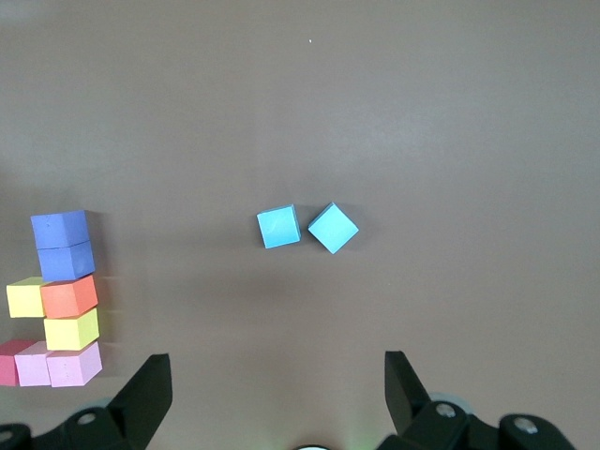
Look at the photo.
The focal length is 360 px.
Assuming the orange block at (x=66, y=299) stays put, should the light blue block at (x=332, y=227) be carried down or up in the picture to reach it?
Down
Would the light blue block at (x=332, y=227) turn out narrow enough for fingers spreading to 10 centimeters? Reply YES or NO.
YES
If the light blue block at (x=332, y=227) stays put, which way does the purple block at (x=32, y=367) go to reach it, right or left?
Right
